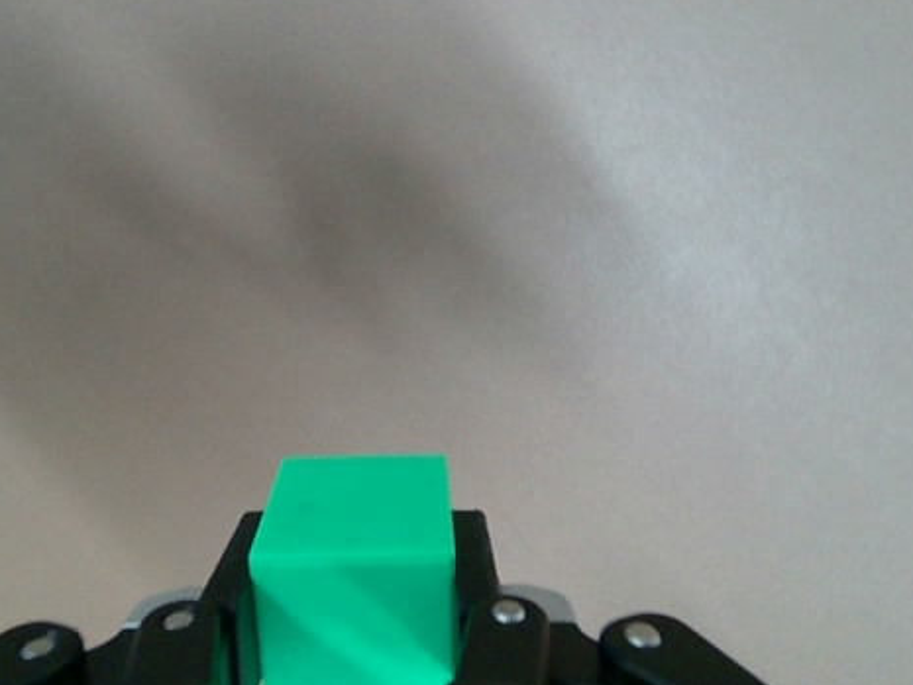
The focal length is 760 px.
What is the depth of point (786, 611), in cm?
30.9
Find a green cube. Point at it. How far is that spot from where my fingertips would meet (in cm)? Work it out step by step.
Where the fingertips would meet: at (363, 550), depth ≈ 16.4 cm
Green cube: at (354, 554), depth ≈ 12.4 cm
Forward = object depth - fingertip depth = 12.4 - 16.4 = -4.0 cm
Right of the fingertips ≈ 0.1 cm
Down from the fingertips ≈ -1.4 cm
Straight-line distance = √(forward² + right² + down²) = √((-4.0)² + 0.1² + (-1.4)²) = 4.2 cm
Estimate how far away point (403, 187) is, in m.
0.303
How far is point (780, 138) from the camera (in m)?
0.276
